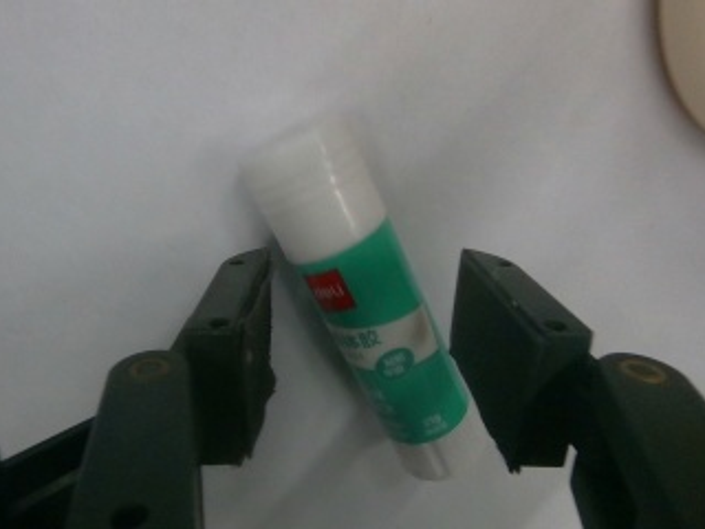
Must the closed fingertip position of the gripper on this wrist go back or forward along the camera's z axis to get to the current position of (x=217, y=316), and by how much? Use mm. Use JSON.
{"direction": "back", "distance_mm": 40}

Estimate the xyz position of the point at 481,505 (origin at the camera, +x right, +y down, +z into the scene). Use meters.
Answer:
(0.043, 0.082, 0.166)

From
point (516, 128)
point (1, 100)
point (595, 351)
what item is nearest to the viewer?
point (1, 100)

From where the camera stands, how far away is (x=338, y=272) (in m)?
0.104

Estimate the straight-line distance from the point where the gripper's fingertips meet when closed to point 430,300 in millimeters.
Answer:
36

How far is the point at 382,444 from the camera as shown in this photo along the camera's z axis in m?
0.147

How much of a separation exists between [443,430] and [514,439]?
0.046 metres

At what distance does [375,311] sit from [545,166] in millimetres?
74

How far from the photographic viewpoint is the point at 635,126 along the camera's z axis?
0.499 feet

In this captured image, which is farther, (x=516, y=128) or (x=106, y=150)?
(x=516, y=128)

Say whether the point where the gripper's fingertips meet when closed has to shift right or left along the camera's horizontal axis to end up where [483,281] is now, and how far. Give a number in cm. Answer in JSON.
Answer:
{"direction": "right", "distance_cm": 2.3}

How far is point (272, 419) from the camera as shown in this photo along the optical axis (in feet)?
0.435

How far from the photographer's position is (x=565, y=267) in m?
0.155

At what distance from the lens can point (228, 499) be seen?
134 mm

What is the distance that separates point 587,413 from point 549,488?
0.406 feet

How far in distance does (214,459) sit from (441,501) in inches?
4.33

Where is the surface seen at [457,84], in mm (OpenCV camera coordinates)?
(28, -48, 129)

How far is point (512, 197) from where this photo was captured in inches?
5.62

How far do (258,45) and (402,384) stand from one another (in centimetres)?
8.7

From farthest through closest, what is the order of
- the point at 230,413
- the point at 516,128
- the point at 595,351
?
the point at 595,351, the point at 516,128, the point at 230,413

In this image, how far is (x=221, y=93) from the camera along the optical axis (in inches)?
4.33

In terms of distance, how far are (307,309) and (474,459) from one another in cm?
6.0

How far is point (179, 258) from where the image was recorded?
0.377 ft

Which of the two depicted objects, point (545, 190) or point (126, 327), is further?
point (545, 190)

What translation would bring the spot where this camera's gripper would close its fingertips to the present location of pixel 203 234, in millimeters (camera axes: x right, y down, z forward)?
(-37, -14, 3)

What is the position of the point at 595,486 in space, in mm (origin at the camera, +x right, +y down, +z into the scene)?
(33, 30, 68)
